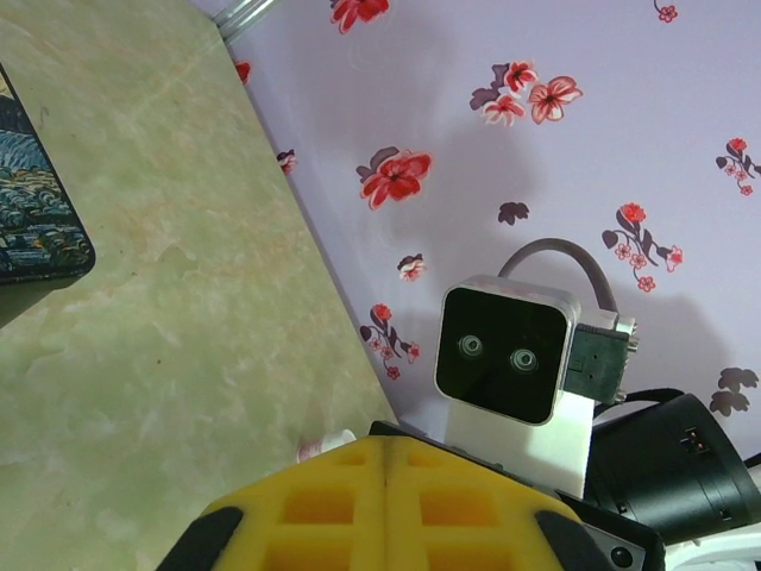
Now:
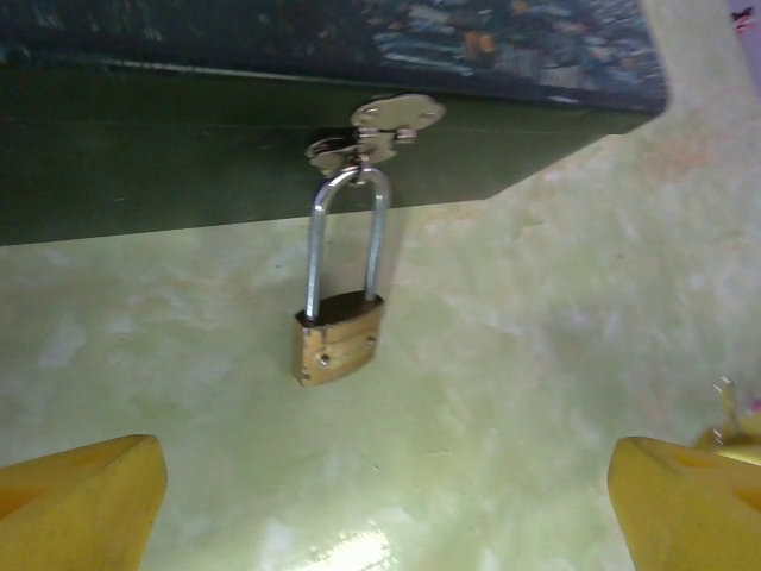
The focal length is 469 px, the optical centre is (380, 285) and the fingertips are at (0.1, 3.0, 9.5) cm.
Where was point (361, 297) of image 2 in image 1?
out of view
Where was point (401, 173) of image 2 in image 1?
out of view
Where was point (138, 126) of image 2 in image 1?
out of view
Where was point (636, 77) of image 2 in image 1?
[46, 253]
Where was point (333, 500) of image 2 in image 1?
out of view
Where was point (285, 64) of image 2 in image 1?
out of view
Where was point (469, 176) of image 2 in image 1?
out of view
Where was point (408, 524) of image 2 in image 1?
out of view
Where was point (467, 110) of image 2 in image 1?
out of view
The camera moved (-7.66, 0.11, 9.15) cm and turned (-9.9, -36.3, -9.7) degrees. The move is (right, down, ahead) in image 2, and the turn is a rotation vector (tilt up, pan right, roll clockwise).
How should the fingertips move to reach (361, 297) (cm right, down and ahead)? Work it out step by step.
Match in image 1: out of view, so can't triangulate
Estimated depth ≈ 15.3 cm
Right of the camera = (x − centre x) × depth ÷ focal length = (361 − 380) × 15.3 ÷ 469 = -0.6 cm
Down from the camera = (y − centre y) × depth ÷ focal length = (297 − 285) × 15.3 ÷ 469 = 0.4 cm
Offset = (right, down, depth) − fingertips = (-0.6, 0.4, 15.3) − (0.1, 3.0, 9.5) = (-0.7, -2.6, 5.8) cm
Between the fingers? no
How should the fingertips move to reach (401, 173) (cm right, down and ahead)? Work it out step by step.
Match in image 1: out of view, so can't triangulate
Estimated depth ≈ 15.0 cm
Right of the camera = (x − centre x) × depth ÷ focal length = (401 − 380) × 15.0 ÷ 469 = 0.7 cm
Down from the camera = (y − centre y) × depth ÷ focal length = (173 − 285) × 15.0 ÷ 469 = -3.6 cm
Offset = (right, down, depth) − fingertips = (0.7, -3.6, 15.0) − (0.1, 3.0, 9.5) = (0.6, -6.6, 5.5) cm
Between the fingers? no
